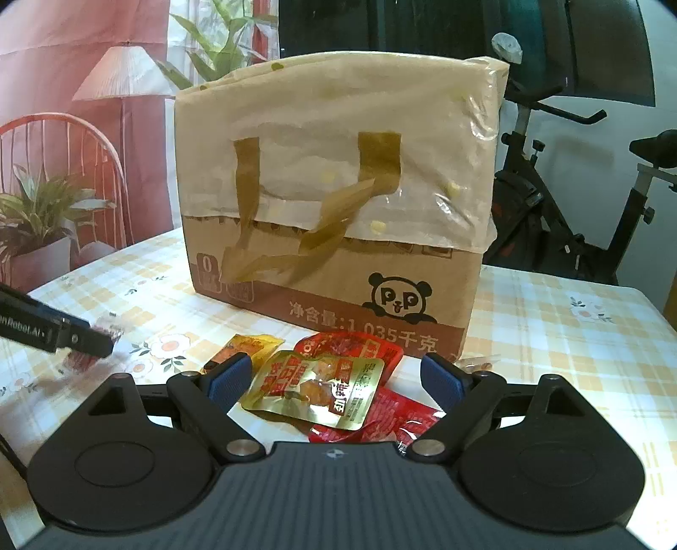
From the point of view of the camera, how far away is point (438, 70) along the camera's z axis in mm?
150

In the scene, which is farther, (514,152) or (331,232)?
(514,152)

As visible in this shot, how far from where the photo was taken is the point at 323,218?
0.710 ft

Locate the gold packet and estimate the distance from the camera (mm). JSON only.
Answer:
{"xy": [317, 391], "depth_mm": 183}

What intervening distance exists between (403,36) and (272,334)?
5.412 ft

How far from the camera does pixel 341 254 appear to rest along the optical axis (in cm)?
23.0

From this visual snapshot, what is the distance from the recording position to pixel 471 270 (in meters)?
0.190

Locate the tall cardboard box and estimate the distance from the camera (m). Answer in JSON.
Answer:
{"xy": [339, 212], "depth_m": 0.210}

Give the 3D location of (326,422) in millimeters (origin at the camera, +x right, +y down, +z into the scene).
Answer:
(-5, 80, 164)

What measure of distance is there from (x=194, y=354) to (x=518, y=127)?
1336mm

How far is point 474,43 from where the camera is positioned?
1.301 m

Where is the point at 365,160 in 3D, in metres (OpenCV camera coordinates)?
(0.020, -0.077, 0.194)

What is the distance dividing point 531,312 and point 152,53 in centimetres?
81.6

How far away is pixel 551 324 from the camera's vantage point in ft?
0.868

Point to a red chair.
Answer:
(64, 169)

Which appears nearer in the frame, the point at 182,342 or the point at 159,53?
the point at 182,342

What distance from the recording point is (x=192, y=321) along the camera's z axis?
0.287 m

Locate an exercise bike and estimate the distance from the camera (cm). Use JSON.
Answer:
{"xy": [520, 204], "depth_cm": 106.1}

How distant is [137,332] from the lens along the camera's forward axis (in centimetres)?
26.6

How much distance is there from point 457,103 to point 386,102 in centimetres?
4.4

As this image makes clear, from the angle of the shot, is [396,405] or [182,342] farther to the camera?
[182,342]
